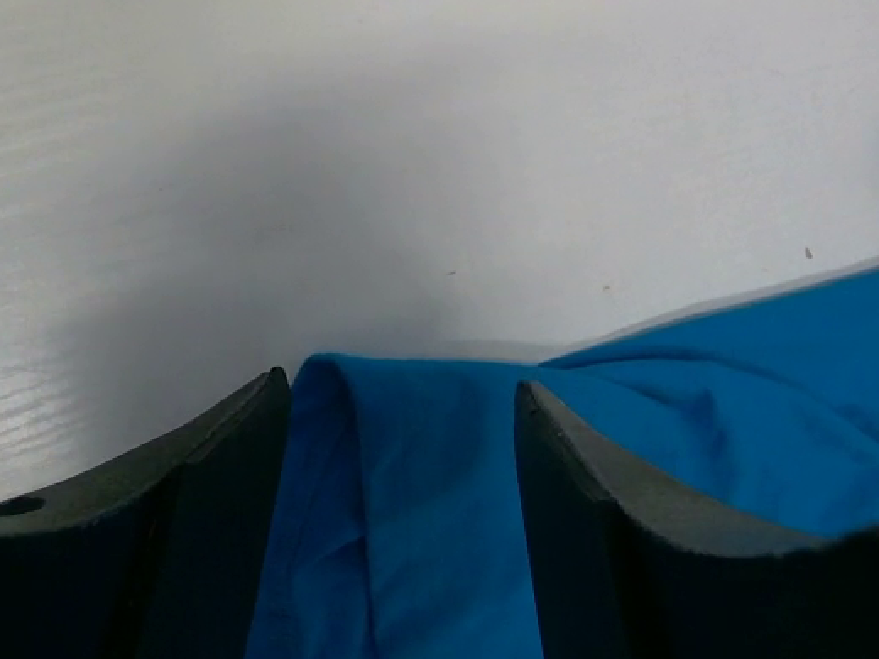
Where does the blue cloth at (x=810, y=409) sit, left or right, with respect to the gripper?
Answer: right
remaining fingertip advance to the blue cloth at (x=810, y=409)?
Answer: 4.2 centimetres
